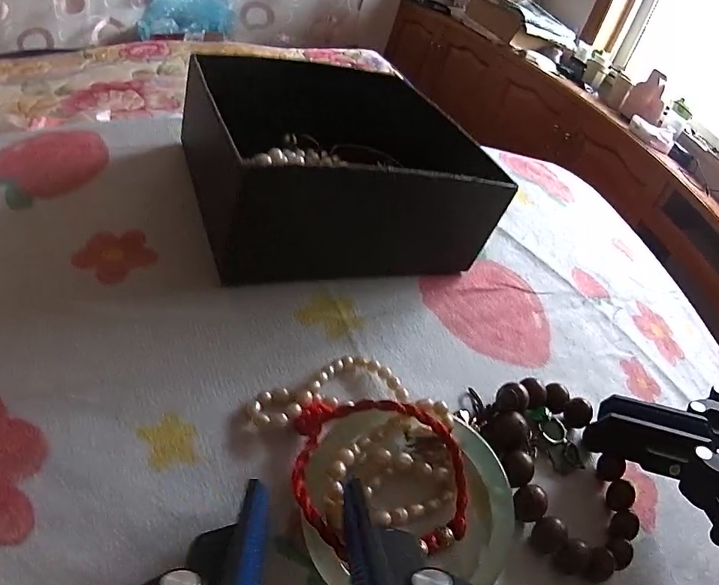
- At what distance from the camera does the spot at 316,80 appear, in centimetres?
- I'd estimate 25 cm.
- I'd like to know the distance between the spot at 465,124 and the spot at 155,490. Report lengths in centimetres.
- It's about 189 cm.
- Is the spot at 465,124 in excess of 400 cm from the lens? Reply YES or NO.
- NO
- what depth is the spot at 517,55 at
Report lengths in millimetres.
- The depth is 1491 mm.
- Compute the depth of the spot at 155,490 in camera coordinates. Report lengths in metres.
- Estimated at 0.11 m.
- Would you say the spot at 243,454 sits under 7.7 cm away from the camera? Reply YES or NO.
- NO
